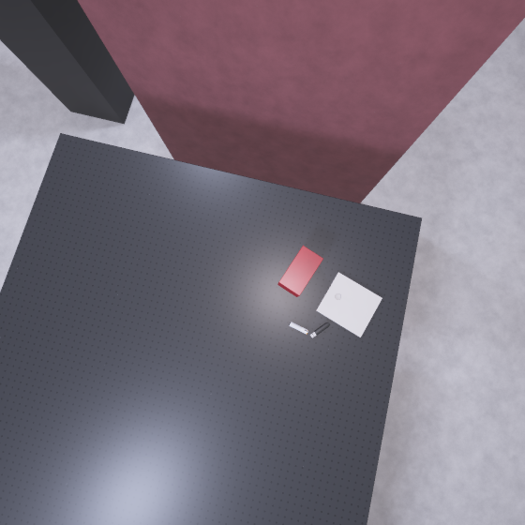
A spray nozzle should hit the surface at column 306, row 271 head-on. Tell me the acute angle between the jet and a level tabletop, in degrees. Approx. 90 degrees
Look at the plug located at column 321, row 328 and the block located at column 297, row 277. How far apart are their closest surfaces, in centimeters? Approx. 8.4 cm
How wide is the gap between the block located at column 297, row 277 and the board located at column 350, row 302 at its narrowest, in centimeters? Approx. 4.9 cm
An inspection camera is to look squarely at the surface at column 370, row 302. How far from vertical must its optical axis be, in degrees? Approx. 0 degrees
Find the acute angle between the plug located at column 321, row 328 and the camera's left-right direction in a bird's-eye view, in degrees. Approx. 34 degrees
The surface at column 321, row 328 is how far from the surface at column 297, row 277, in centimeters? Approx. 13.3 cm
